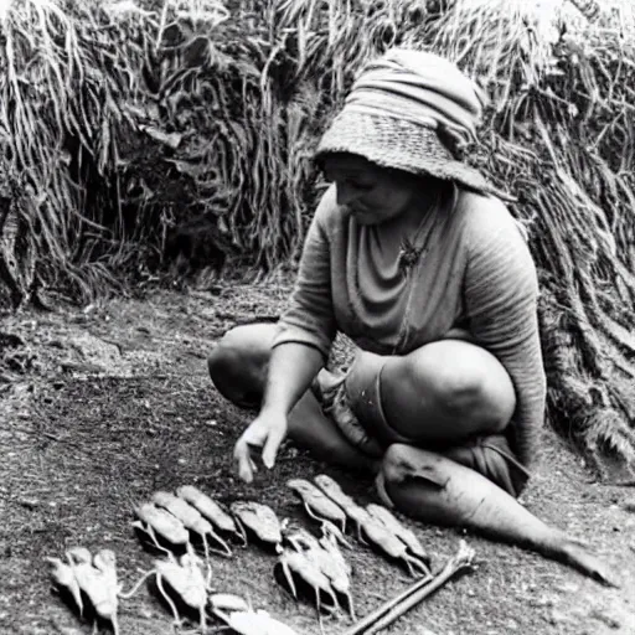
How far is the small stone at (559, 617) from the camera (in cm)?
369.5
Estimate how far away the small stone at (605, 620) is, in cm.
370.7
